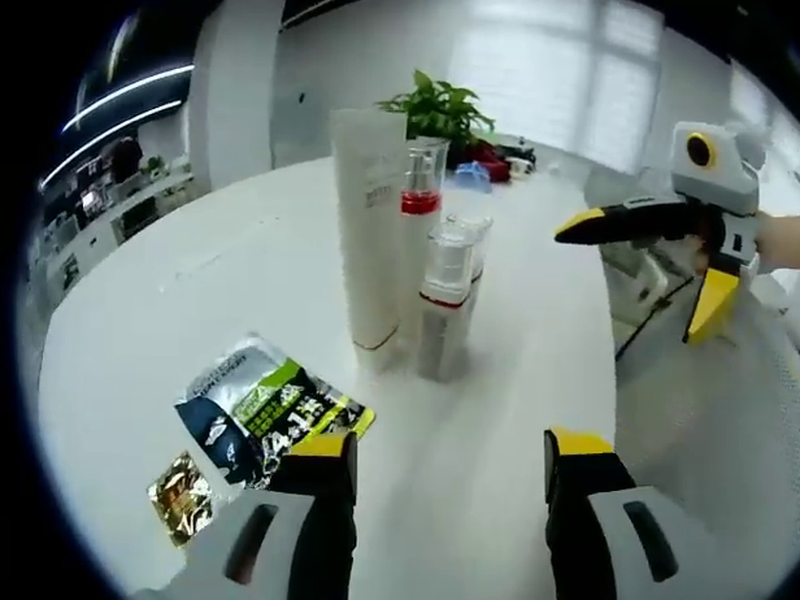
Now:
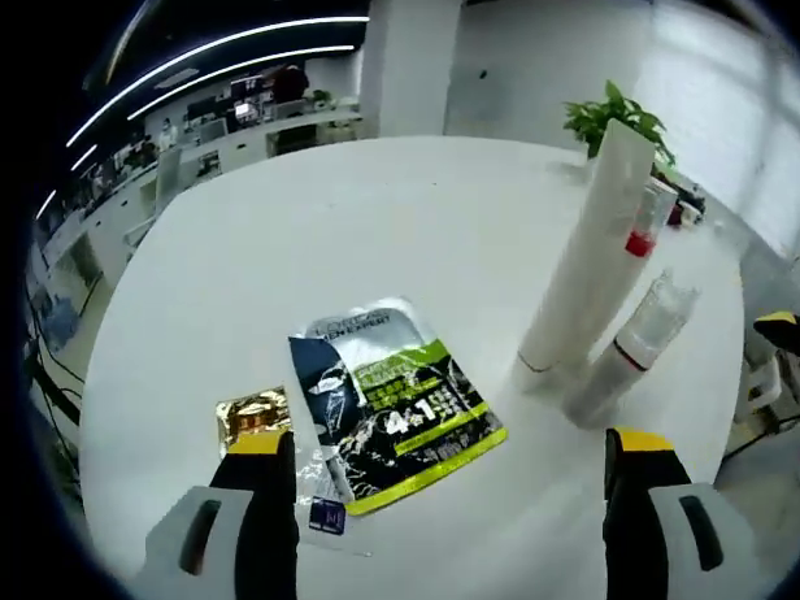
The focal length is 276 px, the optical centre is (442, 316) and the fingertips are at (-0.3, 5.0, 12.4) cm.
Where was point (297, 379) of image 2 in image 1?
[193, 438]
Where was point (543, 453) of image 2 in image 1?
[414, 417]
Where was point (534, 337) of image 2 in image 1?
[355, 321]
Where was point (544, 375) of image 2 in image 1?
[387, 350]
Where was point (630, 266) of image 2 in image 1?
[417, 226]
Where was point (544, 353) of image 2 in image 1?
[371, 331]
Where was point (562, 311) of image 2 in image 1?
[363, 286]
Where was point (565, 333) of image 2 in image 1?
[377, 305]
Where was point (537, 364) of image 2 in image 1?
[369, 342]
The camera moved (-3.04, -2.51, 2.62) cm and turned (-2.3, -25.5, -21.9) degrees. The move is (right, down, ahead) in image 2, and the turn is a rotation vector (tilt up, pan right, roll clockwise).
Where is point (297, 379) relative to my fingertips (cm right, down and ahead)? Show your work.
Same point in image 1: (193, 438)
Lens distortion: too large to triangulate
Depth by eye: about 18.7 cm
Right of the camera: about -11.2 cm
Down from the camera: about 4.9 cm
From the fingertips = (right, down, depth) - fingertips = (-11.2, 4.9, 18.7) - (-0.3, 5.0, 12.4) = (-10.9, -0.1, 6.3) cm
Between the fingers? no
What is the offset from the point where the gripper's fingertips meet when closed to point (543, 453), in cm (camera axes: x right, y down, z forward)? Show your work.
Same point in image 1: (414, 417)
Lens distortion: too large to triangulate
Depth by eye: about 16.7 cm
Right of the camera: about 7.1 cm
Down from the camera: about 9.7 cm
From the fingertips = (right, down, depth) - fingertips = (7.1, 9.7, 16.7) - (-0.3, 5.0, 12.4) = (7.4, 4.7, 4.3) cm
Between the fingers? no
